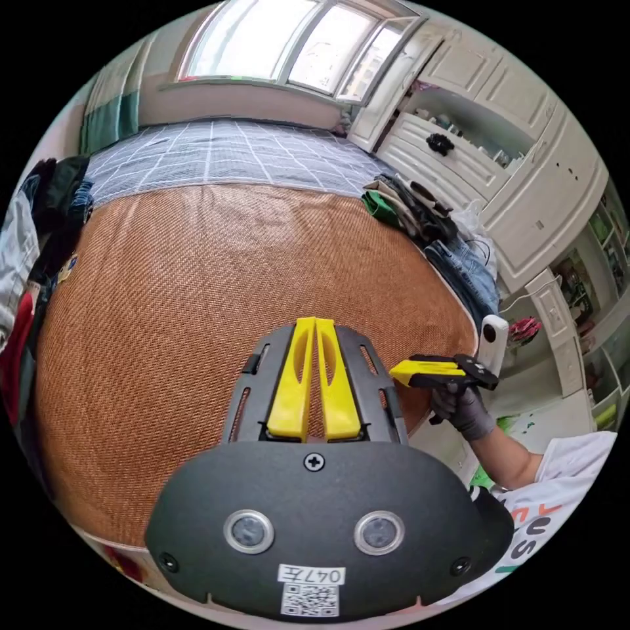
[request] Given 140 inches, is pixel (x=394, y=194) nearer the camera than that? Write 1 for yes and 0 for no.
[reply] 1
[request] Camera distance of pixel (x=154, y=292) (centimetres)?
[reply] 52.8 centimetres
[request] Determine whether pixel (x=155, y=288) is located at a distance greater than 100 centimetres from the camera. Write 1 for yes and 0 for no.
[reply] 0
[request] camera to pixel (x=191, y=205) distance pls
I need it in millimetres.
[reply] 784 millimetres
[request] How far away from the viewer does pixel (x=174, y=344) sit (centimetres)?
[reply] 49.6 centimetres
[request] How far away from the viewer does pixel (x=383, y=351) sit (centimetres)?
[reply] 81.7 centimetres
